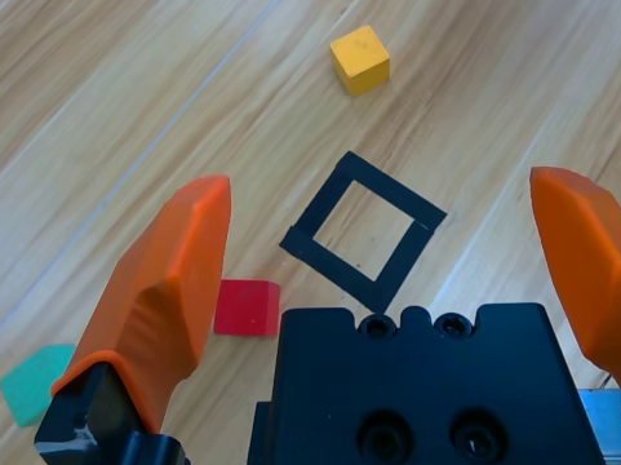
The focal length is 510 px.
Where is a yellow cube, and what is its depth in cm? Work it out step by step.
Location: (360, 58)
Edge pixels: (347, 35), (374, 88)
Apparent size = √((374 − 347)² + (88 − 35)²) = 59 px
Real size ≈ 5.3 cm
Distance = focal length × real size ÷ apparent size = 510 × 5.3 ÷ 59 = 45.8 cm
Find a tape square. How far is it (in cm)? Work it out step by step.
Location: (316, 198)
Edge pixels: (330, 280), (397, 180)
Apparent size = √((397 − 330)² + (280 − 180)²) = 120 px
Real size ≈ 10.1 cm
Distance = focal length × real size ÷ apparent size = 510 × 10.1 ÷ 120 = 42.9 cm
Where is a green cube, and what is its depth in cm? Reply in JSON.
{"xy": [30, 381], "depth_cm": 36.5}
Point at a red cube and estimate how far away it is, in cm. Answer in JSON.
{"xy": [248, 310], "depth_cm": 37.2}
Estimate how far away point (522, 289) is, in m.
0.402
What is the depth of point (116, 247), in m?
0.436
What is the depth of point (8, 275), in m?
0.435
